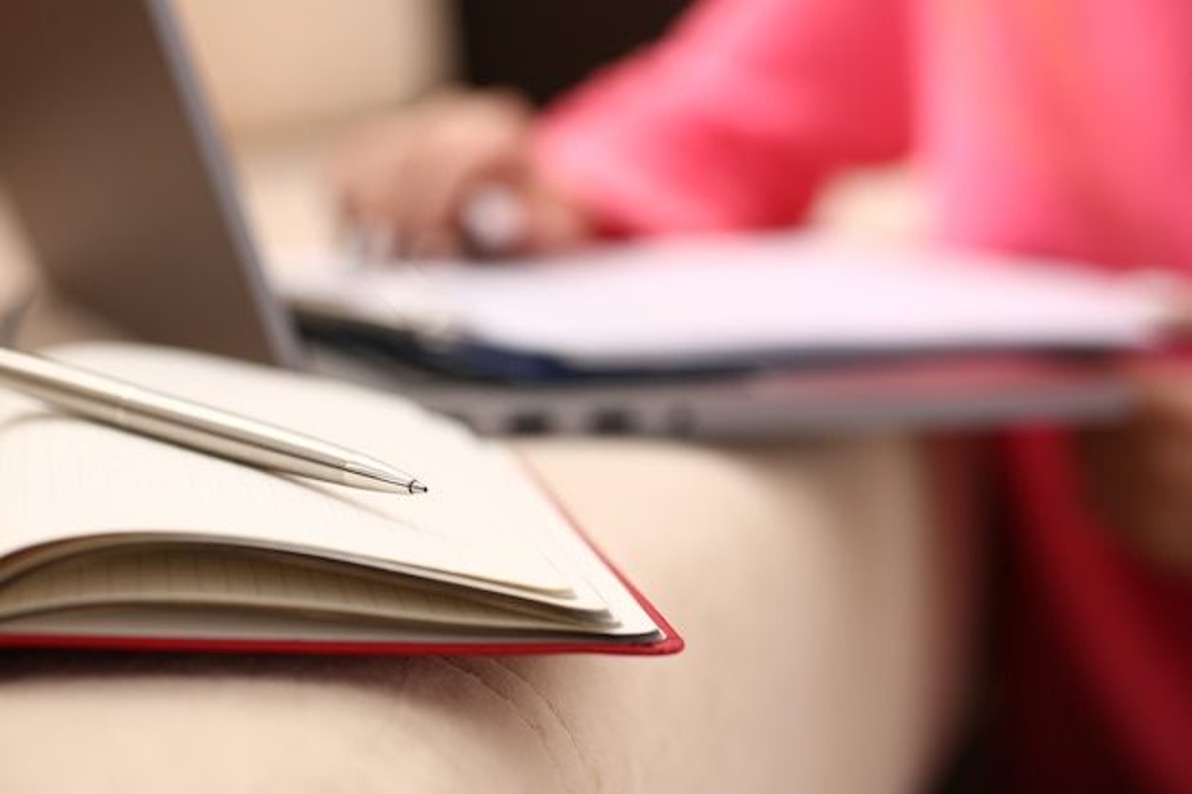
Along the optical axis, the document page at pixel (745, 303) lies beyond the point at (216, 661) by 20.6 cm.
The image puts the point at (65, 80) at a depth of 55.4 cm.
Between the point at (496, 212) and the point at (676, 431), the one that comes first in depth is the point at (676, 431).
distance from the point at (676, 431) to the document page at pixel (745, 303) is roughly 6.4 cm
